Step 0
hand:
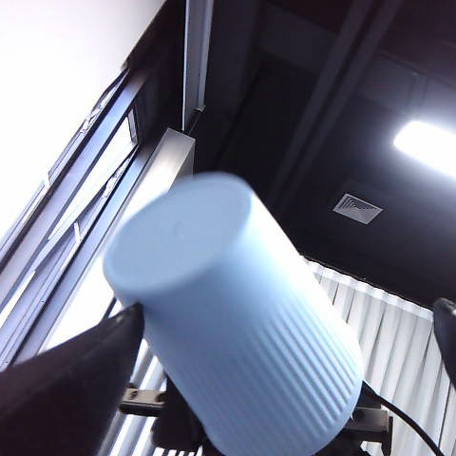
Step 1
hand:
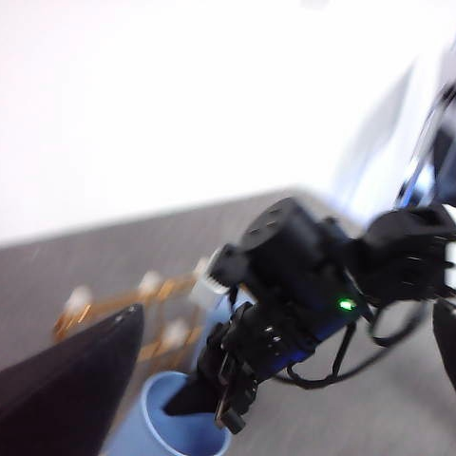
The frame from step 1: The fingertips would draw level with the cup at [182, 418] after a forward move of twenty centimetres.
